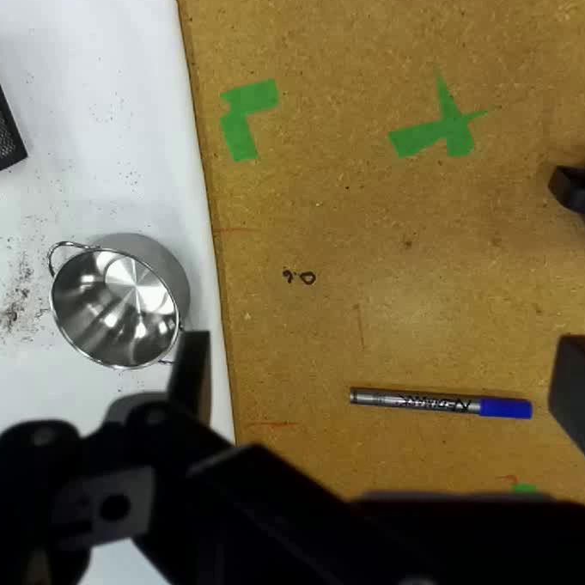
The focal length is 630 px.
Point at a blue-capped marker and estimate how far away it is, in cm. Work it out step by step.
Location: (440, 403)
Edges: (349, 397), (533, 409)
Size in the image = sqrt((533 - 349)^2 + (409 - 397)^2) = 184 px
Physical size ≈ 16.3 cm
Distance from the camera = focal length * physical size / size in the image = 630 * 16.3 / 184 = 55.8 cm
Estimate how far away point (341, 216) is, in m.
0.539
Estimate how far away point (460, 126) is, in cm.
49.3
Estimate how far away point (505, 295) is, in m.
0.541
